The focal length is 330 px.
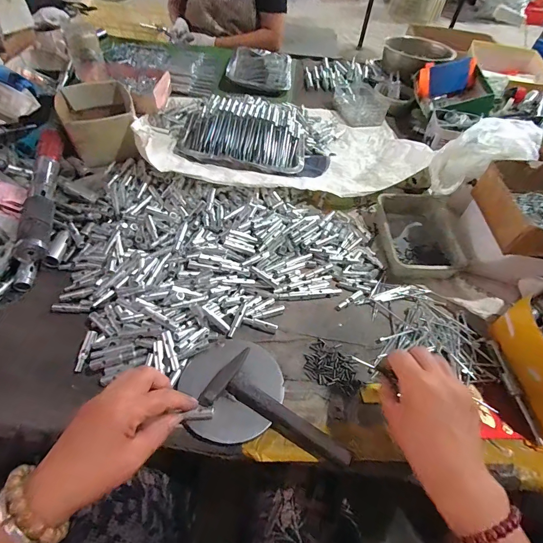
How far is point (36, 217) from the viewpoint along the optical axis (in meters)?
0.493

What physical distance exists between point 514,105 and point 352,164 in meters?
0.463

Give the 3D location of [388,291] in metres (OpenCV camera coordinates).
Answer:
(0.191, 0.033, 0.542)

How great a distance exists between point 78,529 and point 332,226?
55.8 centimetres

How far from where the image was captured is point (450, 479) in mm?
286

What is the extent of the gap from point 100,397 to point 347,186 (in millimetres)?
543

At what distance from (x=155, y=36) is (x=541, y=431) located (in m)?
1.824

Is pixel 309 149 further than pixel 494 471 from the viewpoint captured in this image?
Yes

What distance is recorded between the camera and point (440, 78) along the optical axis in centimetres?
91.7

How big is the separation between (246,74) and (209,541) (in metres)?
1.150

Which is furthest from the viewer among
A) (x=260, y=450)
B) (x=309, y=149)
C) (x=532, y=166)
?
(x=309, y=149)

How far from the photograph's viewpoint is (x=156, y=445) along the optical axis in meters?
0.334

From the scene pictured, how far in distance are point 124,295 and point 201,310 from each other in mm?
110

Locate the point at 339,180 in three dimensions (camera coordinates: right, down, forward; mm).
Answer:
(139, -187, 681)

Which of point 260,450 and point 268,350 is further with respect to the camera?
point 268,350

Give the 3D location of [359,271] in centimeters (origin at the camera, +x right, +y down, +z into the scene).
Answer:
(14.8, 0.0, 55.4)

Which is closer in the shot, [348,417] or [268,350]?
[348,417]

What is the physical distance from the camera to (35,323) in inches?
18.19

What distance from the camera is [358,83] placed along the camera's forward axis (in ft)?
3.439

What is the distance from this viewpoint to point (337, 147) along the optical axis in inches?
31.93

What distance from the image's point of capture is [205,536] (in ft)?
2.126

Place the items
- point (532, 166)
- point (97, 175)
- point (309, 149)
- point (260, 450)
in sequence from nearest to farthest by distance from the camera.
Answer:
1. point (260, 450)
2. point (532, 166)
3. point (97, 175)
4. point (309, 149)

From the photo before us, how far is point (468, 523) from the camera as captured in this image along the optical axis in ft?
0.880
